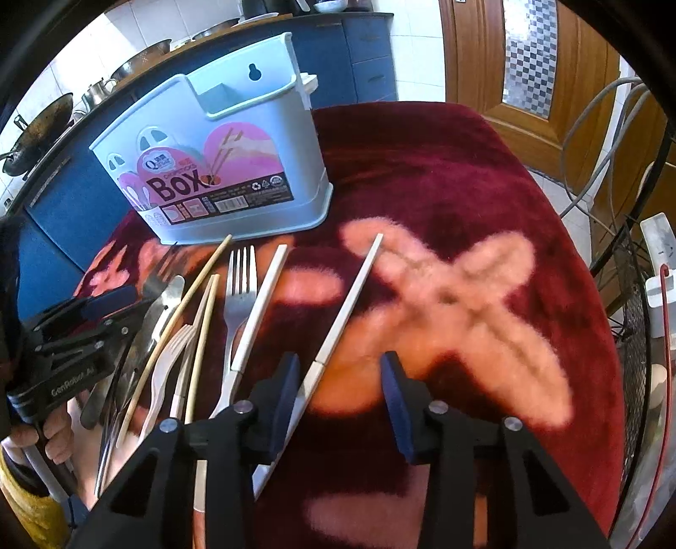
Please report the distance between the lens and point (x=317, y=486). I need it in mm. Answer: 94mm
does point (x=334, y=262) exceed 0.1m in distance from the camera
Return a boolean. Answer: true
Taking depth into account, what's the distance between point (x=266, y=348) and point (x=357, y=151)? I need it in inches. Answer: 8.5in
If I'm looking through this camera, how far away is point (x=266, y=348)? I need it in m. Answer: 0.137m
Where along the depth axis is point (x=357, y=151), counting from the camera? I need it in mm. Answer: 243mm
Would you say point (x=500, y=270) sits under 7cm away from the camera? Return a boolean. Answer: false
